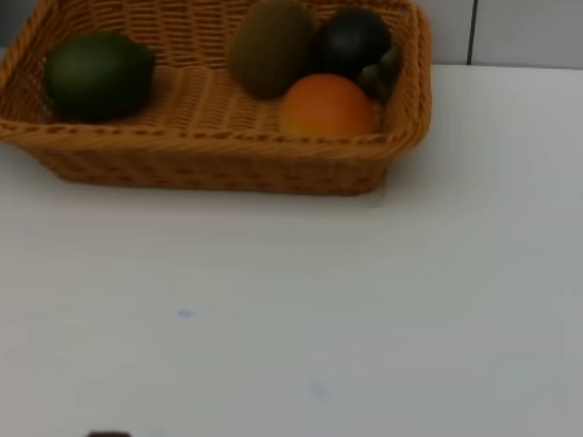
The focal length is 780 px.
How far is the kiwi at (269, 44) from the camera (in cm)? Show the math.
True size: about 6.2 cm
Opposite edges: (235, 33), (306, 56)
Apparent size = sqrt((306 - 235)^2 + (56 - 33)^2) = 75 px
Distance from the camera = focal length * true size / apparent size = 780 * 6.2 / 75 = 64.5 cm
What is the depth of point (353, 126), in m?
0.62
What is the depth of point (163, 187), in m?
0.61
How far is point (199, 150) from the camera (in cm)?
54.8
